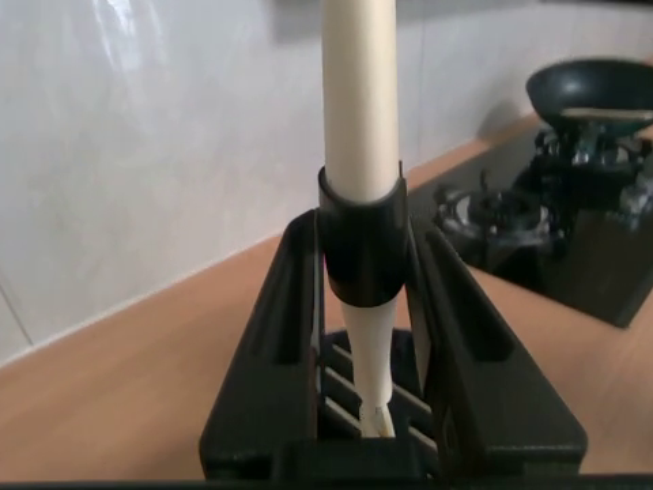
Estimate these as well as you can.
### is point (499, 129) more distant from the lens than the dark pan located at (604, 89)
Answer in JSON.
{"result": true}

### Okay, how far behind point (60, 413) does point (253, 166) sit in mm? Answer in JSON.
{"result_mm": 238}

### Is point (114, 345) less than 300 mm from the camera? Answer in JSON.
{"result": false}

### the camera and point (207, 178) less than 420 mm apart? Answer in JSON.
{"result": false}

### Can you tell how far point (132, 369) is from the camera in mm? Answer in JSON.
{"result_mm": 470}

